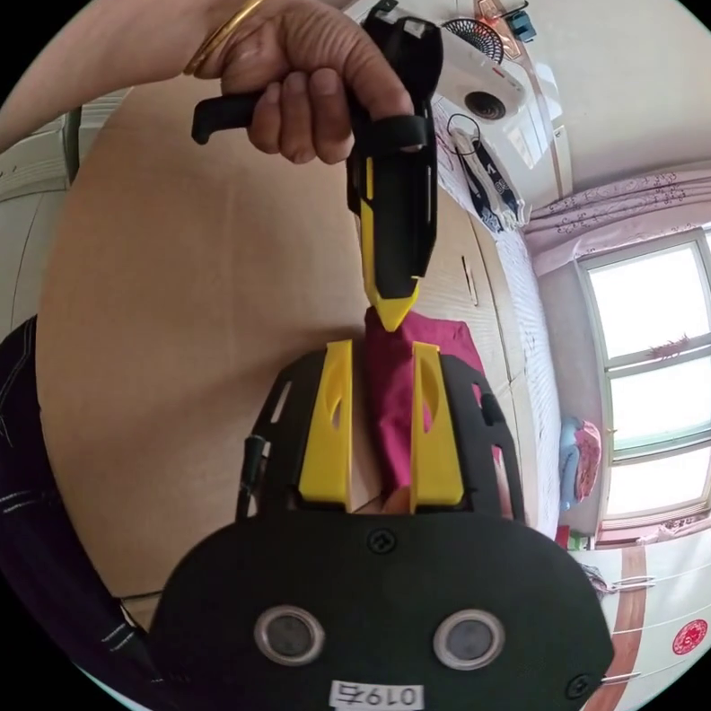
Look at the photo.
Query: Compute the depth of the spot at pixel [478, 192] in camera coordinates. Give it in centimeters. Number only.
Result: 98.3
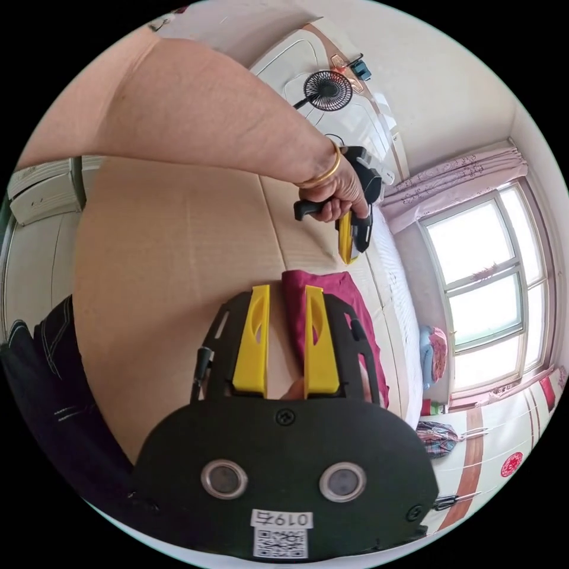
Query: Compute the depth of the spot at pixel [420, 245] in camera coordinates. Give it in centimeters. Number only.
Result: 270.8
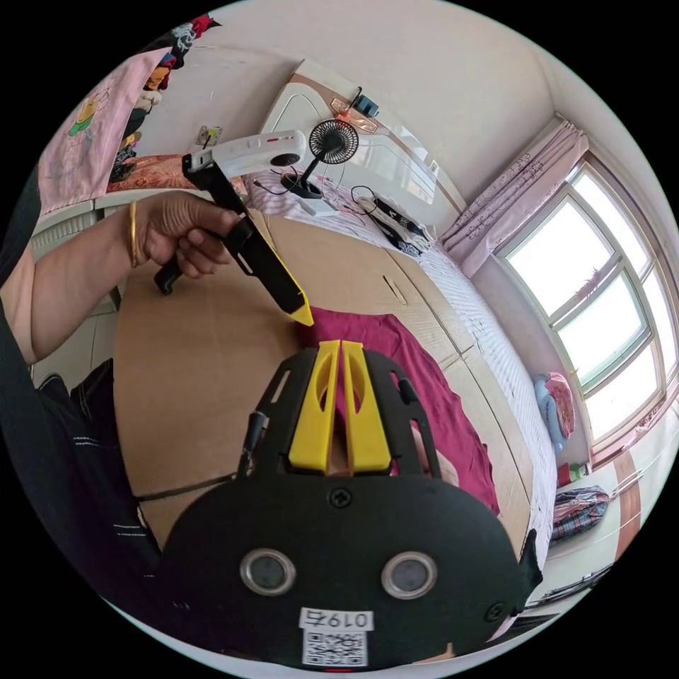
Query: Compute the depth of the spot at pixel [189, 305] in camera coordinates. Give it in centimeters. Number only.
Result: 26.8
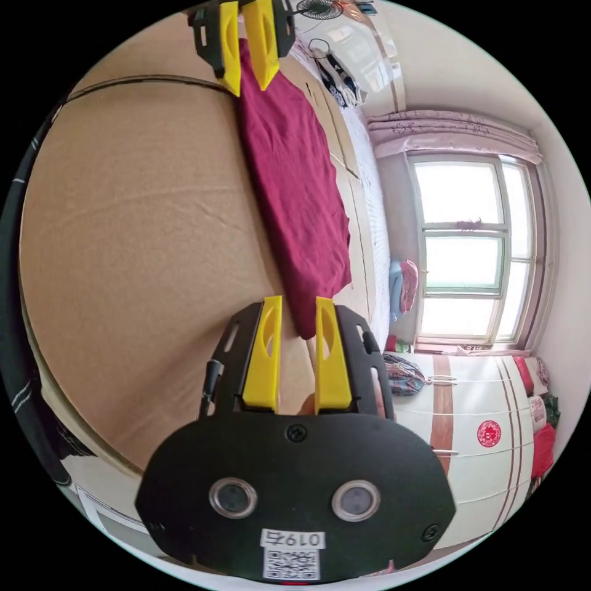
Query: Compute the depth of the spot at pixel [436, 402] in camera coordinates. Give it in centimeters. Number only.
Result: 189.6
